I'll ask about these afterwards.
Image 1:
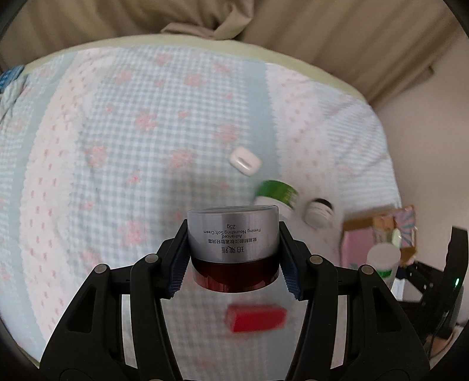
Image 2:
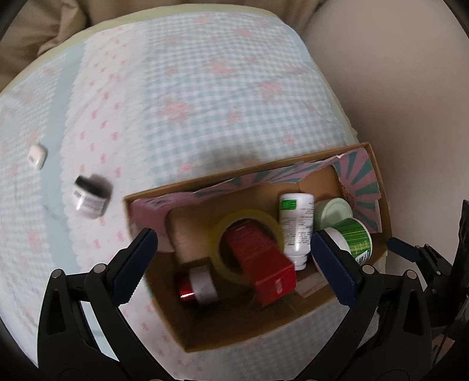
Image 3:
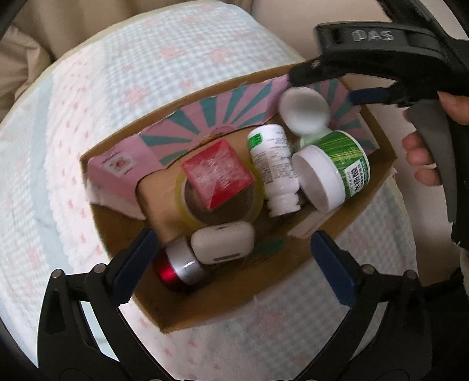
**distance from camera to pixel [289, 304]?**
About 192 millimeters.

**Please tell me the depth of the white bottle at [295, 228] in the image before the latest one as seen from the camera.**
Close to 220 millimeters.

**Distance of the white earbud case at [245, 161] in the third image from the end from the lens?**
It's 359 millimeters away.

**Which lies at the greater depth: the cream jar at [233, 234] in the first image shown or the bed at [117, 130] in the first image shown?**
The bed is the farther one.

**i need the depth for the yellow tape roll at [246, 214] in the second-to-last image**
That's 222 millimeters.

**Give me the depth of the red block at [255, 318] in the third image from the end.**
Around 255 millimeters.

